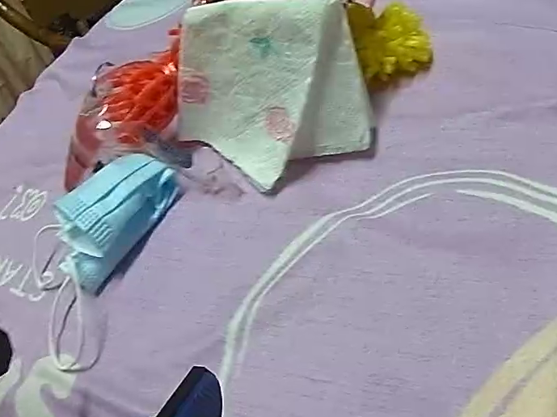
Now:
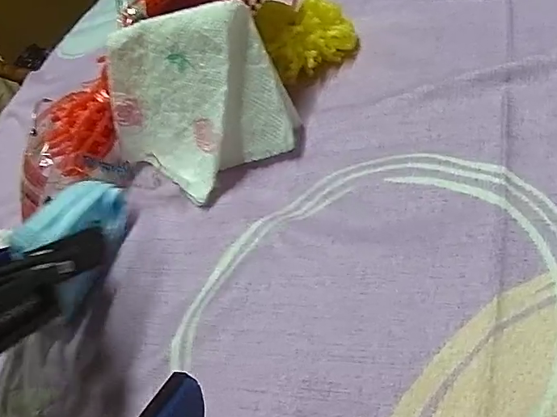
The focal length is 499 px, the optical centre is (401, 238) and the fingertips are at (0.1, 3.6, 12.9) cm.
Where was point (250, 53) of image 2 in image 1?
[339, 49]
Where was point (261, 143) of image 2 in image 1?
[335, 139]
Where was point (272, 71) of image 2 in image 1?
[357, 70]
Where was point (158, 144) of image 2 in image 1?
[222, 125]
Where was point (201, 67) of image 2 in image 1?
[286, 55]
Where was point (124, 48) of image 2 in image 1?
[203, 25]
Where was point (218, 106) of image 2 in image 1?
[299, 96]
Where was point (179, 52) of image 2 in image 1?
[264, 36]
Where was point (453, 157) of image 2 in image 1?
[527, 178]
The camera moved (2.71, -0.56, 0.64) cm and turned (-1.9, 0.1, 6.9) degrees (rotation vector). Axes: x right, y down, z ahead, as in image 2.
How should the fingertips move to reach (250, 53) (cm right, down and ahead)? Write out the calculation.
Match in image 1: (339, 49)
Lens distortion: too large to triangulate
Depth: about 19.1 cm
Right of the camera: about -6.3 cm
Down from the camera: about -7.7 cm
Offset = (right, down, depth) - fingertips = (-6.3, -7.7, 19.1) - (0.1, 3.6, 12.9) = (-6.4, -11.3, 6.2) cm
Between the fingers? no
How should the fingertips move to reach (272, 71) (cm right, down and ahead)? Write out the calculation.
Match in image 1: (357, 70)
Lens distortion: too large to triangulate
Depth: about 19.9 cm
Right of the camera: about -5.5 cm
Down from the camera: about -7.1 cm
Offset = (right, down, depth) - fingertips = (-5.5, -7.1, 19.9) - (0.1, 3.6, 12.9) = (-5.6, -10.7, 7.0) cm
Between the fingers? no
